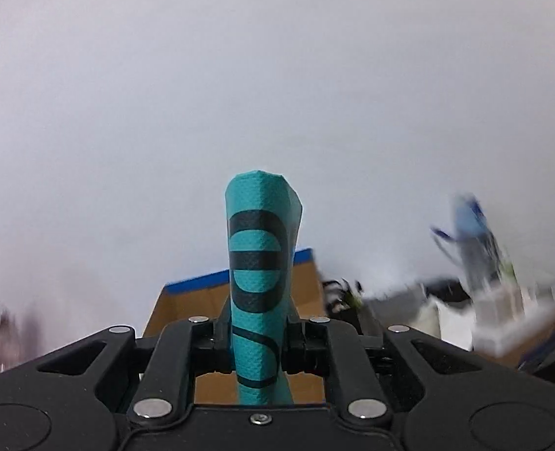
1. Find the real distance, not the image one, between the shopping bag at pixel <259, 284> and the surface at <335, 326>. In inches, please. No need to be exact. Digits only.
1
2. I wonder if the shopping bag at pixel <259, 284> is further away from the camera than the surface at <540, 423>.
yes
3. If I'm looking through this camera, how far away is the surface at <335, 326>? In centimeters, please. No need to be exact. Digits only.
11
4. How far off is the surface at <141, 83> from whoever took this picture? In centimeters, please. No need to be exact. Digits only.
71
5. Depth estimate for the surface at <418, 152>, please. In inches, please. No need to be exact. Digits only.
26
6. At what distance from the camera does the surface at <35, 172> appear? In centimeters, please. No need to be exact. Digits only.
72
